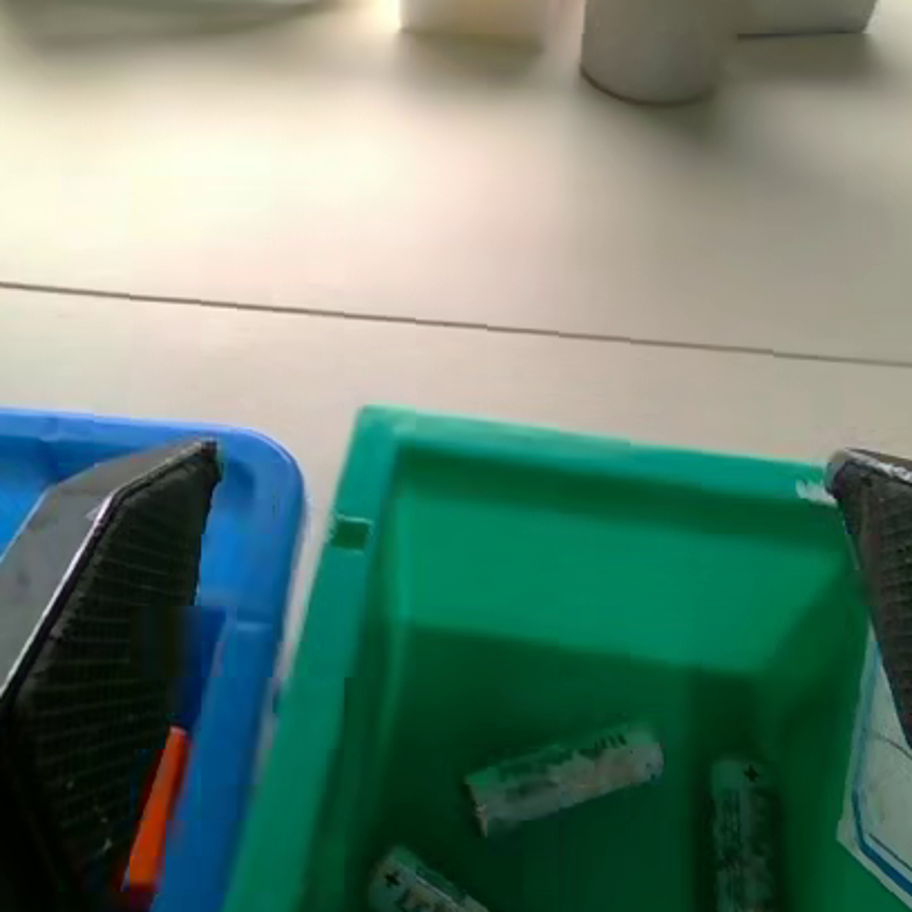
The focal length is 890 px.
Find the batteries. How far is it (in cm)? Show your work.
Location: (566, 779)
Edges: (473, 807), (657, 742)
Apparent size = sqrt((657 - 473)^2 + (807 - 742)^2) = 195 px
Actual size: about 5.0 cm
Distance = focal length * actual size / apparent size = 890 * 5.0 / 195 = 22.8 cm
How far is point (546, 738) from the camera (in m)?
0.224
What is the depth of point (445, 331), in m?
0.317
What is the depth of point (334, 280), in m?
0.331
